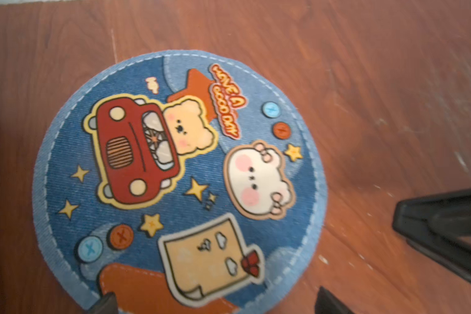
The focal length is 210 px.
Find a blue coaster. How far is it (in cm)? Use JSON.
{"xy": [180, 190], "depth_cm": 13.2}
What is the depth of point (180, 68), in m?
0.16
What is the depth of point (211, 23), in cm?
18.2
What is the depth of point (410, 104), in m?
0.17
